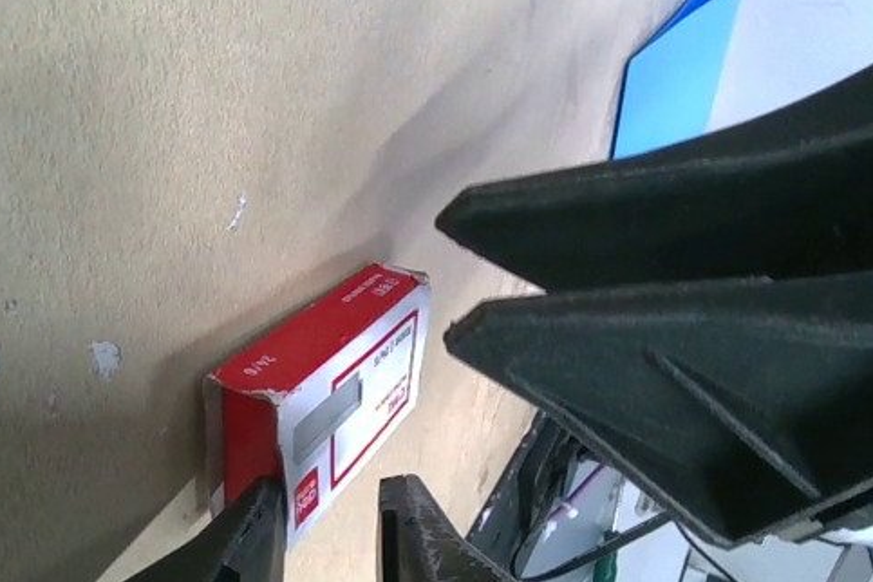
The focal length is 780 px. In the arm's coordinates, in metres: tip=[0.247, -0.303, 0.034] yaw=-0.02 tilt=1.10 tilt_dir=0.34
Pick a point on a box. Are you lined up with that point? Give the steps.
Box: at (315, 391)
Spot straight below the gripper: (224, 450)
Gap right in the picture ≈ 0.007 m
Gap up in the picture ≈ 0.016 m
Picture right, in the arm's axes = (cos(yaw), sin(yaw)) = (cos(-0.02), sin(-0.02)) = (1.000, -0.020)
Picture up, in the arm's axes = (-sin(yaw), cos(yaw)) = (0.020, 1.000)
Move = gap right · picture right + gap up · picture up = 0.007 · (1.000, -0.020) + 0.016 · (0.020, 1.000) = (0.007, 0.016) m
Target = tip + move = (0.247, -0.303) + (0.007, 0.016) = (0.254, -0.287) m
Distance to move = √(0.007² + 0.016²) = 0.017 m
Lined up (within 0.02 m)? 0.017 < 0.02, so yes
